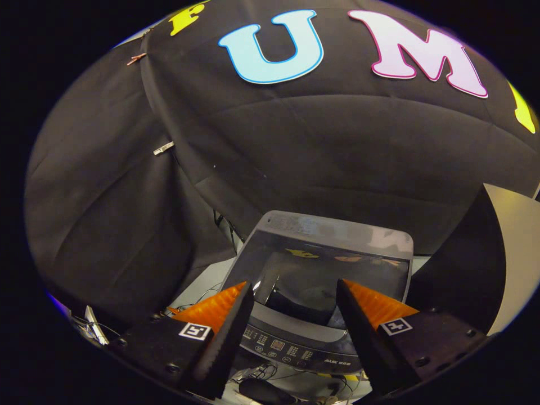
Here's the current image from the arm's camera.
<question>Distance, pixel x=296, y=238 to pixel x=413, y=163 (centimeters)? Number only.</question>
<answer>44.1</answer>
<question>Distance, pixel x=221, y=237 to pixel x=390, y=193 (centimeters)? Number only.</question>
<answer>108.0</answer>
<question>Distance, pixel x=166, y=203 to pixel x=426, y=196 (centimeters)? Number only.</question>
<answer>118.5</answer>
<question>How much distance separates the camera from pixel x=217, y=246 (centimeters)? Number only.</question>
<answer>128.4</answer>
